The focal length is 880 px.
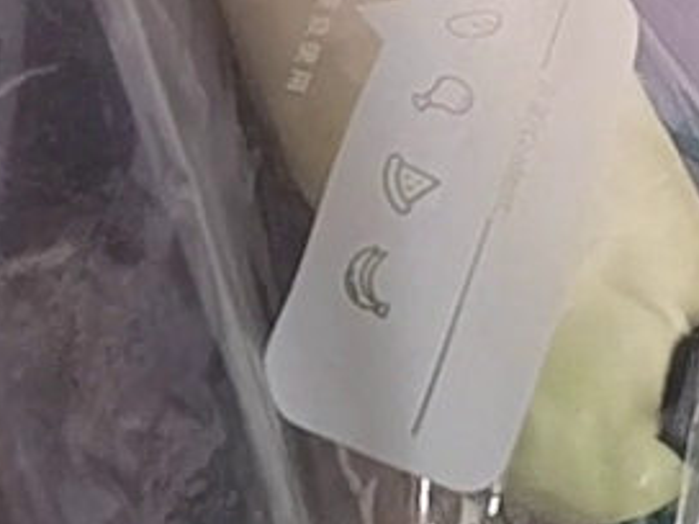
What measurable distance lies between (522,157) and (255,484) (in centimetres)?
7.9

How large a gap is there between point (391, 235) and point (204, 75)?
8.1 cm

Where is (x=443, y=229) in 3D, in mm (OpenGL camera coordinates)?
(13, 4, -121)

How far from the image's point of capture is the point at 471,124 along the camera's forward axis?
12.5 centimetres

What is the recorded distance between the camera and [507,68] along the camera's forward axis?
129 mm

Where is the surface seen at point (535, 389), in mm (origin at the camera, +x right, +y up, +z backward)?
(28, -19, -129)

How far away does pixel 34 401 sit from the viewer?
5.65 inches

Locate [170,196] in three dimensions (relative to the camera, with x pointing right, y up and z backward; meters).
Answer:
(-0.035, 0.013, -0.172)

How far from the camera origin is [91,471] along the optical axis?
5.85 inches

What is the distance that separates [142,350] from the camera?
16.0cm

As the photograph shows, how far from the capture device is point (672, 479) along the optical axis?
0.125 metres

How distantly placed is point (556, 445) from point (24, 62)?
0.114m

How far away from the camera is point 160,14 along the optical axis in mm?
178

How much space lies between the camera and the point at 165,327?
164mm

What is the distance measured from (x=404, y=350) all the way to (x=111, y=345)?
6.4 centimetres

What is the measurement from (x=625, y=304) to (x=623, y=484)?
0.091ft

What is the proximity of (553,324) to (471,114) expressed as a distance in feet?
0.107

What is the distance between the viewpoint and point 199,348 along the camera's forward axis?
0.166 metres
